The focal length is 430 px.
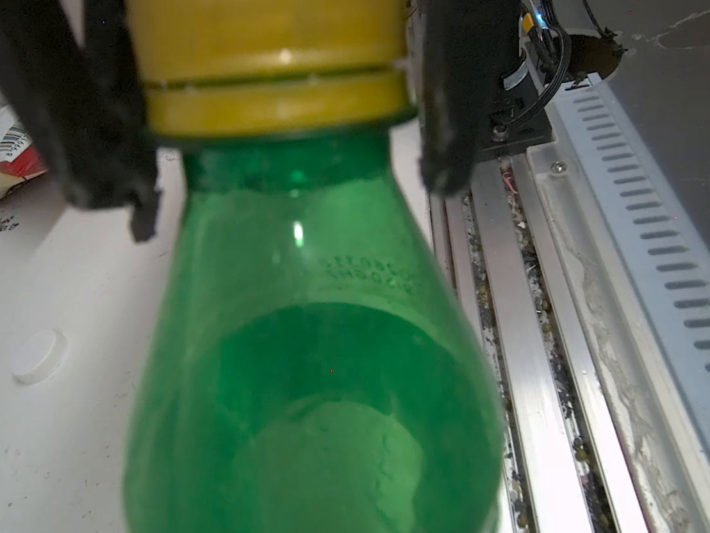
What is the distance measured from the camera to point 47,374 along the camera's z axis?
1.043ft

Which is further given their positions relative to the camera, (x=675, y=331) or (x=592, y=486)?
(x=675, y=331)

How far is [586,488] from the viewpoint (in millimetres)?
193

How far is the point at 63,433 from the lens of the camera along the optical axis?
11.07 inches

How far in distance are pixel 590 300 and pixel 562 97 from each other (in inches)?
7.24

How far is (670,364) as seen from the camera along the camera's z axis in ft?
0.692

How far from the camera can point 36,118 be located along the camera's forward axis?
51mm

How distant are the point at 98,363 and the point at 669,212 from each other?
1.277 feet

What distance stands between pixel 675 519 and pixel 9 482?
1.191 ft

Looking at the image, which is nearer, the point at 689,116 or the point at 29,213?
the point at 689,116

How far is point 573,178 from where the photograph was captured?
297 mm

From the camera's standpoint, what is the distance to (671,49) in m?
0.347

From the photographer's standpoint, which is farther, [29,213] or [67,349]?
[29,213]

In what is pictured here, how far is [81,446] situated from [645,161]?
0.403 m

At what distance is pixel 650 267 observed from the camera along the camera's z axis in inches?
9.58

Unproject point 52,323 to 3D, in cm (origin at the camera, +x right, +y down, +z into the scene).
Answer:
(-25.8, 4.5, 35.6)

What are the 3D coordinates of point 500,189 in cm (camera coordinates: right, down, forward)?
(10.3, -5.1, 31.3)

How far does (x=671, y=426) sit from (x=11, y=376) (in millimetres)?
432

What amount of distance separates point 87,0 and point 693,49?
0.421 metres

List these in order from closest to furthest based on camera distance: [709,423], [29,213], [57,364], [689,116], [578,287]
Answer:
[709,423], [578,287], [689,116], [57,364], [29,213]

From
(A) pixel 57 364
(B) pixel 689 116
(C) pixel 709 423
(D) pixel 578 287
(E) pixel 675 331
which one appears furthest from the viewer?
(A) pixel 57 364

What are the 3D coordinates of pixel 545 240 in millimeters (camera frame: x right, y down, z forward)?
(118, -15, 275)

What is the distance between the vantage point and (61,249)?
0.424 m
